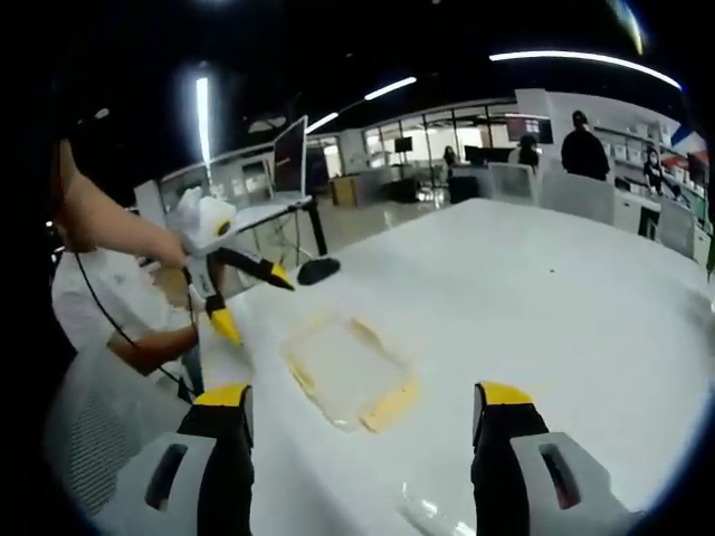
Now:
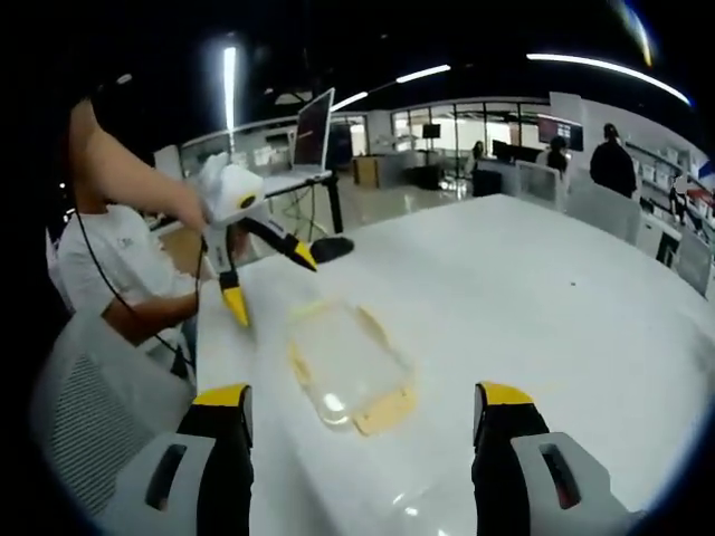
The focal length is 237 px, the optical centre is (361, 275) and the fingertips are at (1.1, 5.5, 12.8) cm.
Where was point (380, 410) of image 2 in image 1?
[384, 407]
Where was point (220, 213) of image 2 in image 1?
[200, 242]
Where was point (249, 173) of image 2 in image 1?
[224, 203]
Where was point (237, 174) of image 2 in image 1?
[212, 205]
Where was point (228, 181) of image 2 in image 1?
[204, 212]
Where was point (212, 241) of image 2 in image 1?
[195, 270]
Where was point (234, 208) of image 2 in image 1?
[211, 236]
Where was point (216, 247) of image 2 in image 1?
[199, 275]
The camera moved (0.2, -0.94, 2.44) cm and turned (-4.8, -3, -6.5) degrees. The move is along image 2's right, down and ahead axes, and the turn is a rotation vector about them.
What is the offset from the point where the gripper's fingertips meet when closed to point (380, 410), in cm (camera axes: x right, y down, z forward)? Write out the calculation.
Same point in image 1: (384, 407)
Lens distortion: noticeable, but triangulation still works here
Corrected for the turn = (384, 407) rotated by (4.8, 3, 6.5) degrees = (382, 385)
Parallax in y = 385 - 410 = -25 px
Pixels from centre = 385 - 275 = 110 px
Depth = (focal length * move down - pixels from centre * move ahead) / parallax = (237 * (-0.94) - 110 * 2.44) / (-25) = (-222.78 - 268.4) / (-25) = -491.18 / (-25) = 19.6 cm
Right of the camera ≈ 1.8 cm
Down from the camera ≈ 12.7 cm
Offset = (right, down, depth) - fingertips = (1.8, 12.7, 19.6) - (1.1, 5.5, 12.8) = (0.7, 7.2, 6.8) cm
Between the fingers? no
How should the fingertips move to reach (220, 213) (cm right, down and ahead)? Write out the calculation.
Same point in image 1: (200, 242)
Lens distortion: too large to triangulate
Depth ≈ 23.6 cm
Right of the camera ≈ -16.6 cm
Down from the camera ≈ -7.2 cm
Offset = (right, down, depth) - fingertips = (-16.6, -7.2, 23.6) - (1.1, 5.5, 12.8) = (-17.7, -12.7, 10.8) cm
Between the fingers? no
